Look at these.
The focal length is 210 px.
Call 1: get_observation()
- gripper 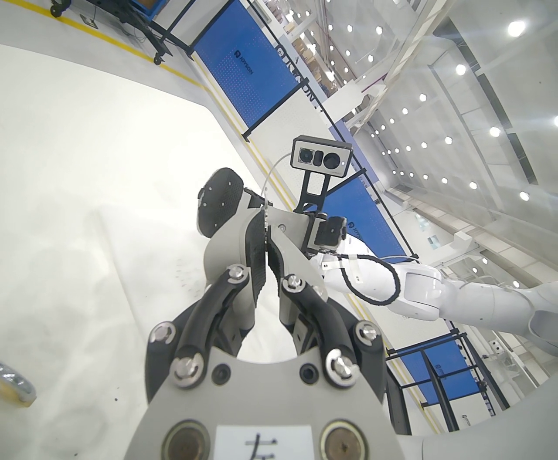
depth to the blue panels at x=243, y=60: 9.1 feet
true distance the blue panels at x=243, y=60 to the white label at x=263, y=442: 12.0 feet
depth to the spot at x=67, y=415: 0.5 feet
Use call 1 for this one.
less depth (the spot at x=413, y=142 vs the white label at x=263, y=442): the white label at x=263, y=442
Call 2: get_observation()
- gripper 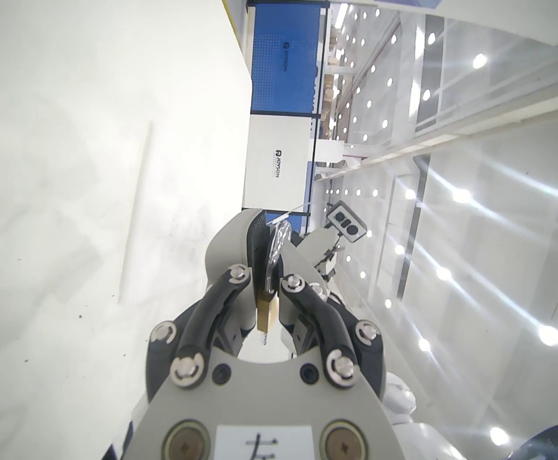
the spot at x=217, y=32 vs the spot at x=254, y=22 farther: the spot at x=254, y=22
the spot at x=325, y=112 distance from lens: 26.0 feet
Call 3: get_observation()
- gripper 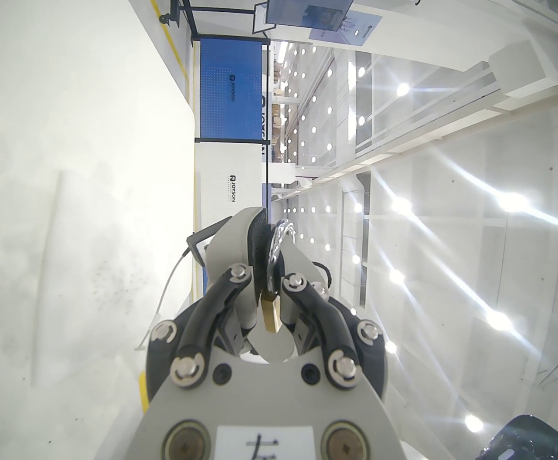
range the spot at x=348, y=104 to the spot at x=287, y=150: 9.8 feet
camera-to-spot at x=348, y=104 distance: 23.7 feet
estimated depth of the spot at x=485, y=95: 12.8 feet
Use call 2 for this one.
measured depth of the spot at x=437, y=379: 16.3 feet
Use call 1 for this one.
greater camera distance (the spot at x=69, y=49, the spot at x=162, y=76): the spot at x=162, y=76
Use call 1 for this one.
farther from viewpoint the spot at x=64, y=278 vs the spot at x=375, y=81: the spot at x=375, y=81
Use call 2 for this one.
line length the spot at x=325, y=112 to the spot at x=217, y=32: 29.4 feet
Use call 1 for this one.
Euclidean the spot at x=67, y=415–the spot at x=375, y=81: 20.3 feet
